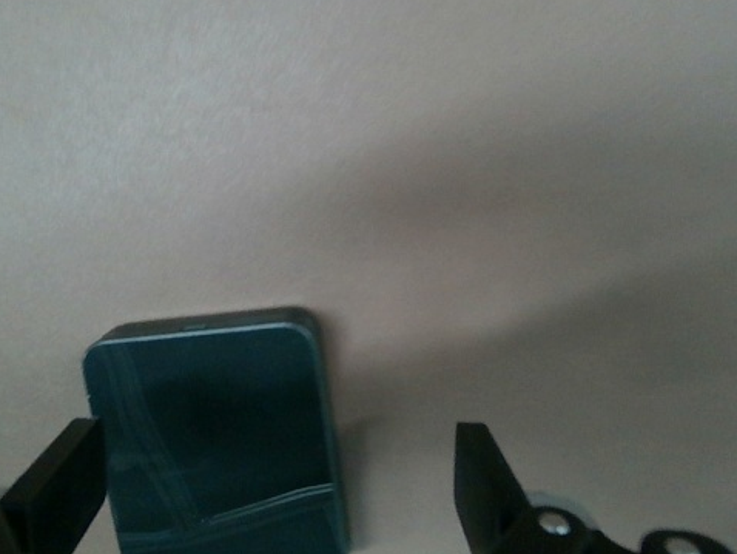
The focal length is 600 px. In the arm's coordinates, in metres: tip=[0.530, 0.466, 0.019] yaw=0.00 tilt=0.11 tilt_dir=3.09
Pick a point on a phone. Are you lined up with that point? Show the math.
Phone: pixel (213, 406)
Where the gripper would land: (291, 420)
Offset right in the picture ≈ -0.023 m
Offset up in the picture ≈ 0.003 m
Picture right, in the arm's axes = (cos(yaw), sin(yaw)) = (cos(0.00), sin(0.00)) = (1.000, 0.000)
Picture up, in the arm's axes = (-sin(yaw), cos(yaw)) = (0.000, 1.000)
Move = offset right · picture right + offset up · picture up = -0.023 · (1.000, 0.000) + 0.003 · (0.000, 1.000) = (-0.023, 0.003) m
New position = tip + move = (0.530, 0.466) + (-0.023, 0.003) = (0.507, 0.469) m
Length of the move = √((-0.023)² + 0.003²) = 0.023 m
Lined up (within 0.02 m)? 0.023 ≥ 0.02, so no
